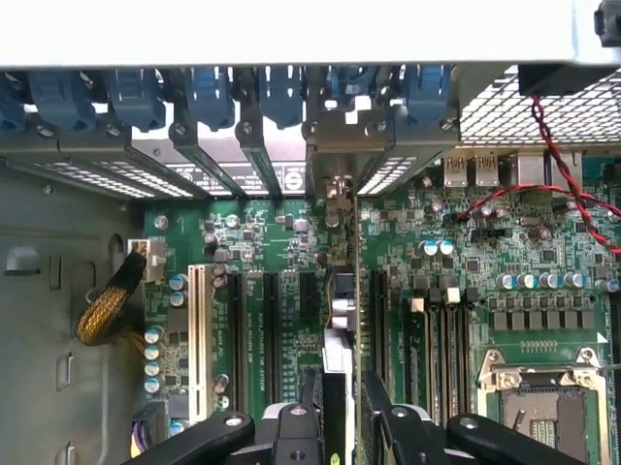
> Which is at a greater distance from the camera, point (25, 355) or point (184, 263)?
point (184, 263)
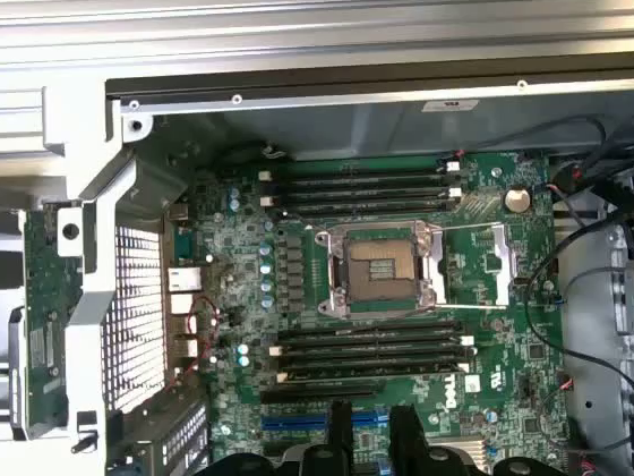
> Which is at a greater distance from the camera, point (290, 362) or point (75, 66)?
point (75, 66)
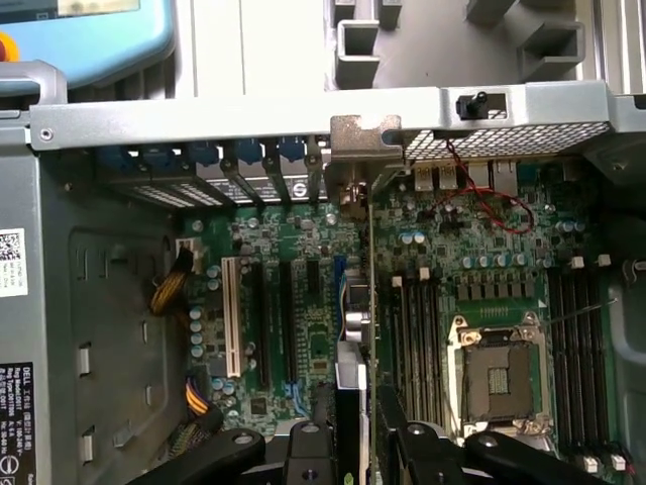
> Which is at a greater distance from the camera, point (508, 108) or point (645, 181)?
point (645, 181)
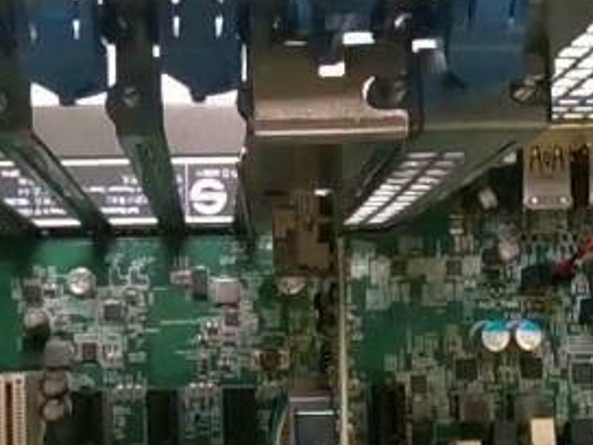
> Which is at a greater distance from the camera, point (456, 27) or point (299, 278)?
point (299, 278)
